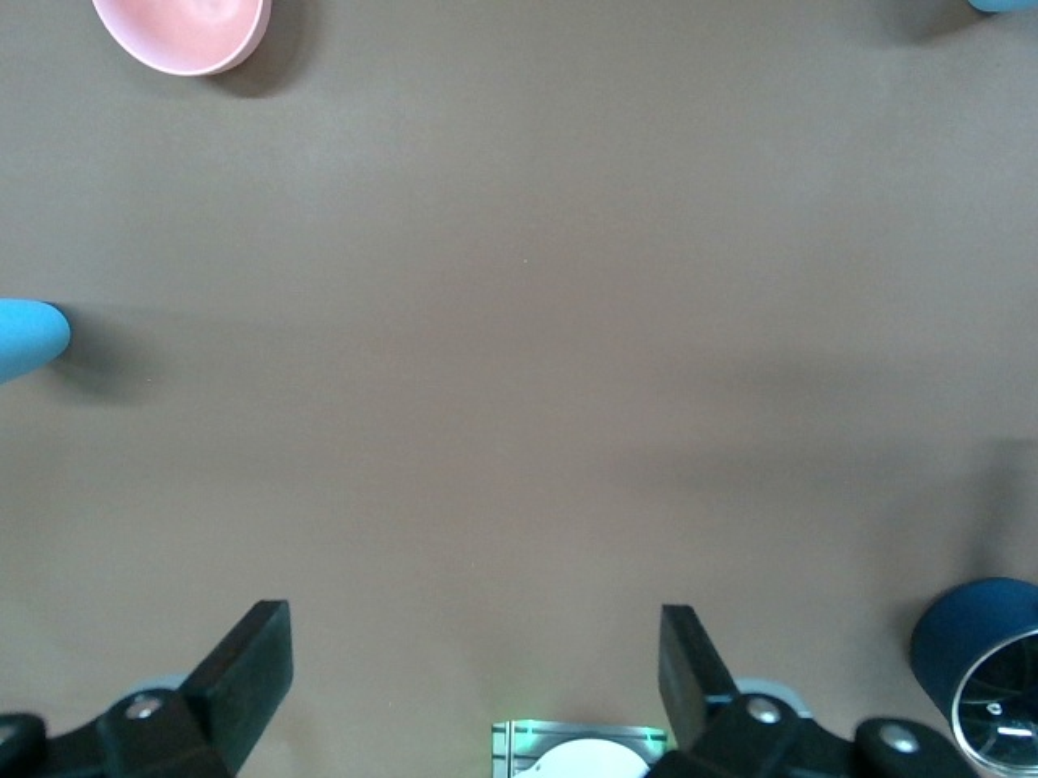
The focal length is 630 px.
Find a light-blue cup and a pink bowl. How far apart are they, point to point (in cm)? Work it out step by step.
Light-blue cup: pixel (34, 328), depth ≈ 55.6 cm
Pink bowl: pixel (179, 36), depth ≈ 50.6 cm
Gap across the image ≈ 28.1 cm
Depth gap = 55.6 - 50.6 = 5.0 cm
Distance = √(gap across the image² + depth gap²) = √(28.1² + 5.0²) = 28.5 cm
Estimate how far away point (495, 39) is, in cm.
51.3
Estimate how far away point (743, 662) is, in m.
0.67
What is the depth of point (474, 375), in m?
0.59
